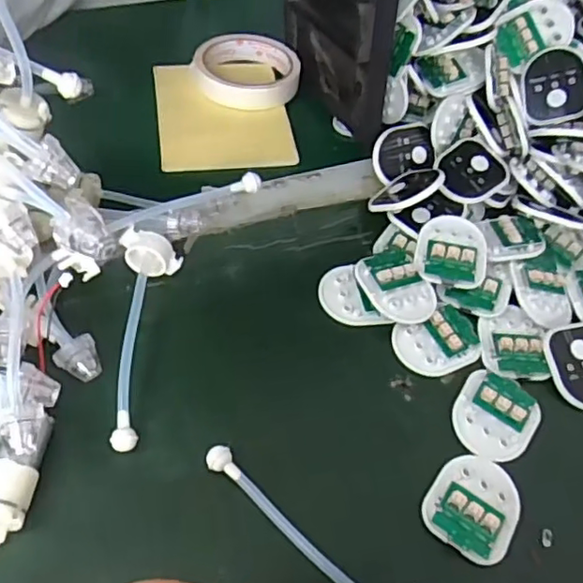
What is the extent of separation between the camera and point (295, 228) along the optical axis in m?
0.445

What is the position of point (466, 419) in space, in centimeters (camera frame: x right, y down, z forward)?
(10.9, 8.0, 38.2)

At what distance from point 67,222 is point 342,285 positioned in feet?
0.650

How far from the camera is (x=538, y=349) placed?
0.412 metres

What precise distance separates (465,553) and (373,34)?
343mm

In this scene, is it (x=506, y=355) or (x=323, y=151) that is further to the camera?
(x=323, y=151)

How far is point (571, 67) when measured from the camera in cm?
46.3

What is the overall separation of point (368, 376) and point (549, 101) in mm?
261

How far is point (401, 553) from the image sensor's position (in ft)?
1.094

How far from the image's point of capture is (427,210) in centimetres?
45.9

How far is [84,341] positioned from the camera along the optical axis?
363 millimetres

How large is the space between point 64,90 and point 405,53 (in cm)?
24.1

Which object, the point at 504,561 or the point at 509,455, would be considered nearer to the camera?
the point at 504,561

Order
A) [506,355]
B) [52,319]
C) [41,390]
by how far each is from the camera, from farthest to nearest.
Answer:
1. [506,355]
2. [52,319]
3. [41,390]

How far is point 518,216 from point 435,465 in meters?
0.211

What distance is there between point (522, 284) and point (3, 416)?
1.112 ft

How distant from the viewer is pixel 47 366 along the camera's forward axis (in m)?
0.352

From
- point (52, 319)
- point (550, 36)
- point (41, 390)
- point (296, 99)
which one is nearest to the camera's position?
point (41, 390)

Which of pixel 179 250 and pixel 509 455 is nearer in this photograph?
pixel 509 455

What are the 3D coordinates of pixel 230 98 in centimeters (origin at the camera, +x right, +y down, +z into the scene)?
(-5.3, -16.7, 53.0)

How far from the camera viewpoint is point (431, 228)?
0.444 m

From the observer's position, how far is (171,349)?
393 mm

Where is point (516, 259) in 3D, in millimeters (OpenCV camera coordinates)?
(162, -23, 440)
